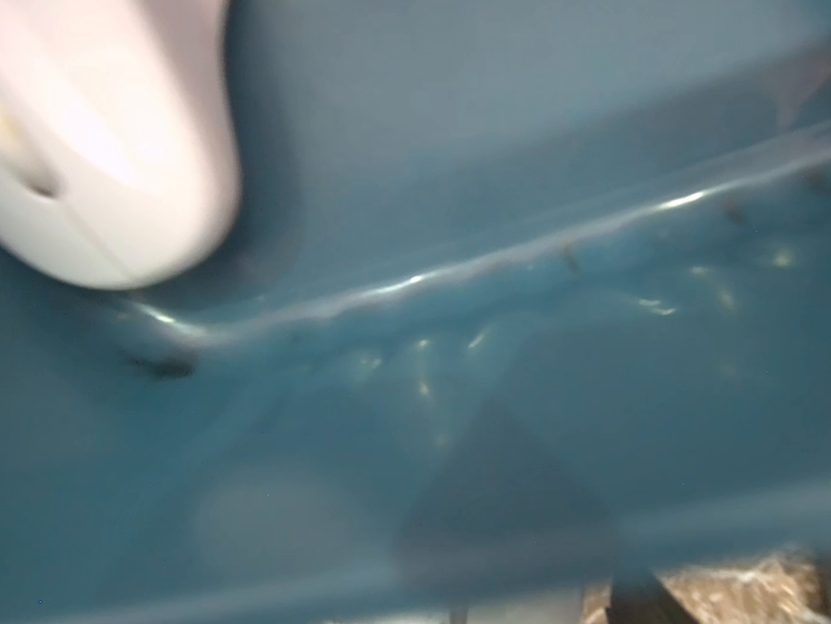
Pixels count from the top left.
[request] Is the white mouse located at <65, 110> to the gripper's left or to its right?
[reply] left
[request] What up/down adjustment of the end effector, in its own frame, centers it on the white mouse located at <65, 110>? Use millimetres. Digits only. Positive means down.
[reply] -91
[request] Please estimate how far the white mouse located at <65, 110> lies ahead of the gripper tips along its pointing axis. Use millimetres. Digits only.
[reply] 5
